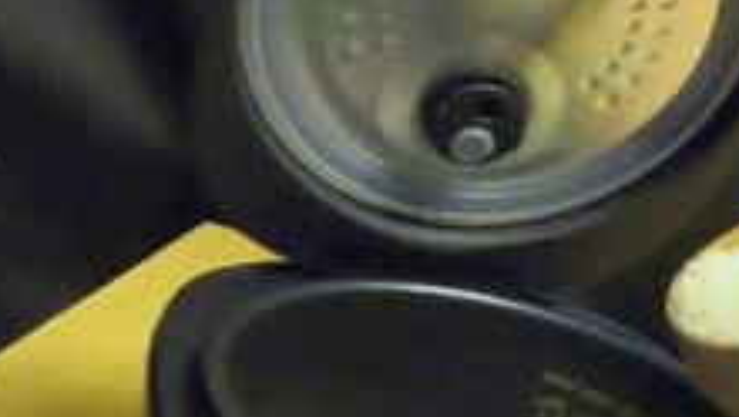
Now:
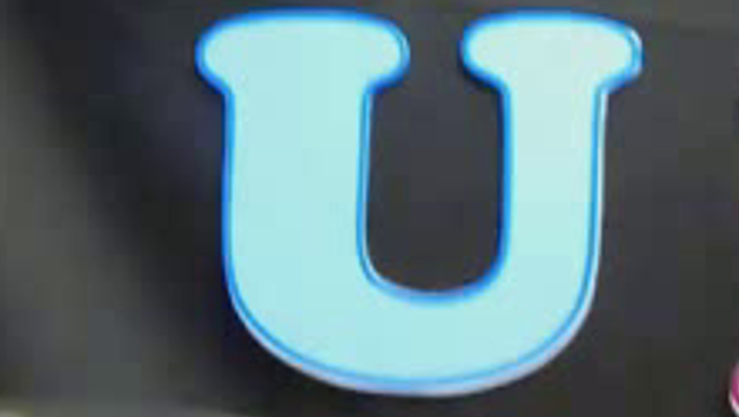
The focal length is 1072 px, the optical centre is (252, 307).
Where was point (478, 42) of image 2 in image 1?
out of view
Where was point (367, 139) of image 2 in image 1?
out of view
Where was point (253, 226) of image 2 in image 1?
out of view
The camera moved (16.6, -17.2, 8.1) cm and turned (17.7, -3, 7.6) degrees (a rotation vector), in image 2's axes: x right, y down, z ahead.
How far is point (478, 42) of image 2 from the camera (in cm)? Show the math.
In image 1: out of view, so can't triangulate
Depth ≈ 75.1 cm
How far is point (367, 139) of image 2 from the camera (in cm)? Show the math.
In image 1: out of view, so can't triangulate
Depth ≈ 77.7 cm
